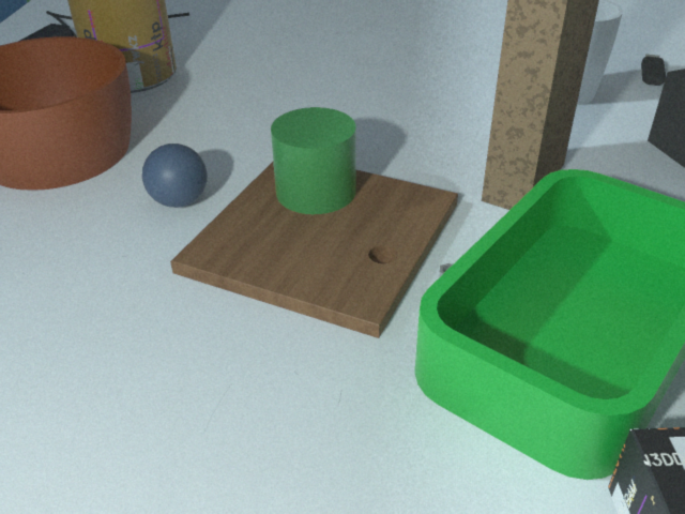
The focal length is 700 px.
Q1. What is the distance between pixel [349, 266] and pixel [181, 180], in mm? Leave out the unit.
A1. 119

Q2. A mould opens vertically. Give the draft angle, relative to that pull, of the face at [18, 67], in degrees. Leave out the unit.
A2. 4

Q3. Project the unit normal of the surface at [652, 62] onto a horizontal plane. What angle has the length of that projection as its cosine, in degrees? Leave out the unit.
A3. 87

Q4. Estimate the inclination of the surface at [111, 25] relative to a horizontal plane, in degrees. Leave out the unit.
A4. 90

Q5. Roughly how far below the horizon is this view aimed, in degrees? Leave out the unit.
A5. 39

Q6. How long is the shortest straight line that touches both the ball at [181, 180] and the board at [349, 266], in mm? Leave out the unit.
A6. 20

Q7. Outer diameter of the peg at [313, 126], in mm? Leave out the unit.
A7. 50

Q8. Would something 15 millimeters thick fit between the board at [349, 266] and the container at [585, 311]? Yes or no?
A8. yes

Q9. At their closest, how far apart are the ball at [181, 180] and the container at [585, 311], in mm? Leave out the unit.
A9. 176

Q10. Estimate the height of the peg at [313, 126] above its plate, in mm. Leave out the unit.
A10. 45

